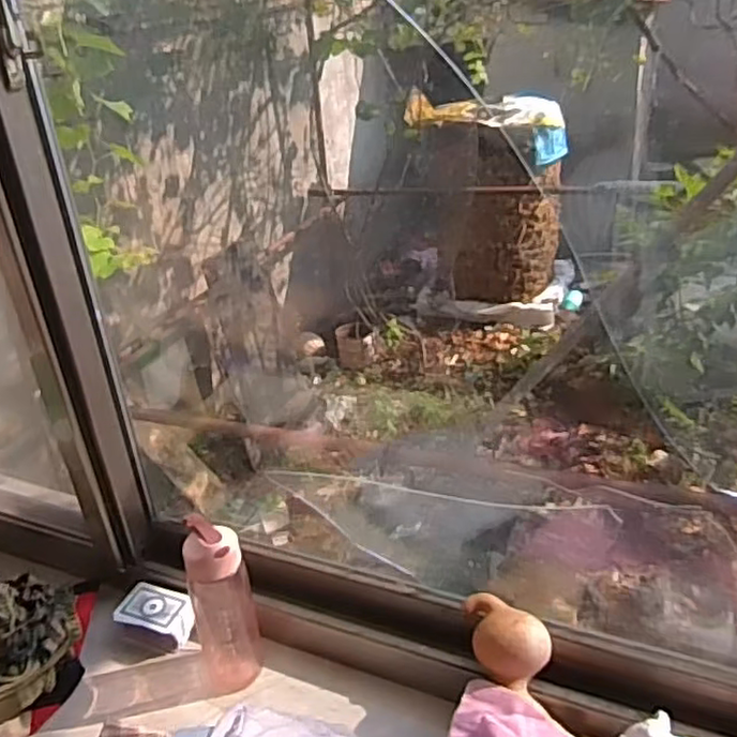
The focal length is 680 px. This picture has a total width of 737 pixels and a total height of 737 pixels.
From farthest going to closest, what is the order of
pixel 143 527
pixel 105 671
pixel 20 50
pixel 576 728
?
1. pixel 143 527
2. pixel 105 671
3. pixel 576 728
4. pixel 20 50

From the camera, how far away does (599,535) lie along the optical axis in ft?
8.686

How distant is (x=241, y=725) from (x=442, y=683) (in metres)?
0.216

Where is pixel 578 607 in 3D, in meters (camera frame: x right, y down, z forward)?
(0.742, 0.848, 2.540)

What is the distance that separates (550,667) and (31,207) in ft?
2.329

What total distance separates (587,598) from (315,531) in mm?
1059

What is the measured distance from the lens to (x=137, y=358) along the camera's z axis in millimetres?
2793

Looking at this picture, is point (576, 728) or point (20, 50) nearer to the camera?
point (20, 50)

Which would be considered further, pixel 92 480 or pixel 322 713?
pixel 92 480

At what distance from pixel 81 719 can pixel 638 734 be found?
573mm

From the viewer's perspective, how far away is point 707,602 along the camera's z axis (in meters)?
2.350

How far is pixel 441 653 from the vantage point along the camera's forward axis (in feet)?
2.487

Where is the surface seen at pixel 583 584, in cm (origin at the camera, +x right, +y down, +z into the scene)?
(76.3, 76.9, 255.5)

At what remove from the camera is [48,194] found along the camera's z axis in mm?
695

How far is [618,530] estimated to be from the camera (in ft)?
8.490

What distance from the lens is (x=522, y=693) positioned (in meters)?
0.682

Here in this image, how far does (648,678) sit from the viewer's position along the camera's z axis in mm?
699

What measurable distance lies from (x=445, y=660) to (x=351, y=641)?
109 millimetres

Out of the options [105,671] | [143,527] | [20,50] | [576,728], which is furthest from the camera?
[143,527]

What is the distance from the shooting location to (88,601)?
0.869 metres

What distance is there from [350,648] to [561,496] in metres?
2.214

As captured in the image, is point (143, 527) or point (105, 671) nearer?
point (105, 671)

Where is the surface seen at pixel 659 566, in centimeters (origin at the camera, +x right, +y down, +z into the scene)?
(101.6, 69.0, 252.0)
